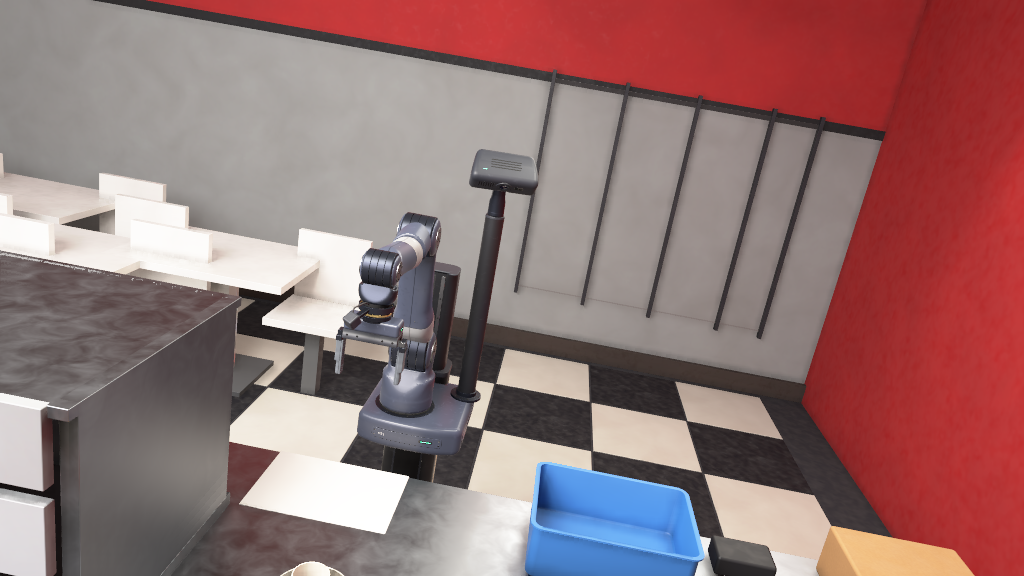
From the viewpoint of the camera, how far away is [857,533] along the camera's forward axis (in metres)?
1.688

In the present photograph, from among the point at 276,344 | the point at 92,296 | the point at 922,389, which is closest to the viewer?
the point at 92,296

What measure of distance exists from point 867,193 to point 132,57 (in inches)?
192.72

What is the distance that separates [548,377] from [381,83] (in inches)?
86.94

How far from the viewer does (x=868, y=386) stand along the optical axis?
13.242 feet

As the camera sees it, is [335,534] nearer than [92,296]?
No

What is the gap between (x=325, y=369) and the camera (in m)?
4.194

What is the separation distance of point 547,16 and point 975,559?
11.816 ft

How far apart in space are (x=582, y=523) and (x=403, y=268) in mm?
809

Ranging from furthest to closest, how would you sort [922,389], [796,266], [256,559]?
[796,266] → [922,389] → [256,559]

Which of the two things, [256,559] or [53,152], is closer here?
[256,559]

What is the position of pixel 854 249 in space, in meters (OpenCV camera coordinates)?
(2.201, -0.247, 4.560)

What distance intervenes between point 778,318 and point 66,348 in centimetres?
449.5

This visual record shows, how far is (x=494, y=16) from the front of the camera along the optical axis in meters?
4.457

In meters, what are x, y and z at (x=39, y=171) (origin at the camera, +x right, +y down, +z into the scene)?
(-3.346, -0.825, 5.026)

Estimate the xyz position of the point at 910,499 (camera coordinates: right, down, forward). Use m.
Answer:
(1.917, 1.018, 3.414)

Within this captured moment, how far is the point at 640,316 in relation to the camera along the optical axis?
16.167 ft

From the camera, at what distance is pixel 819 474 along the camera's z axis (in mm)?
3999

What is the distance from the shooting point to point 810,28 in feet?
14.148

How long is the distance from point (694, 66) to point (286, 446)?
3.253m

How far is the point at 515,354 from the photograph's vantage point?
490.2 centimetres

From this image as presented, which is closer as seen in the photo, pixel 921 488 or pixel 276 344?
pixel 921 488

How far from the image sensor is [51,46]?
476.4cm
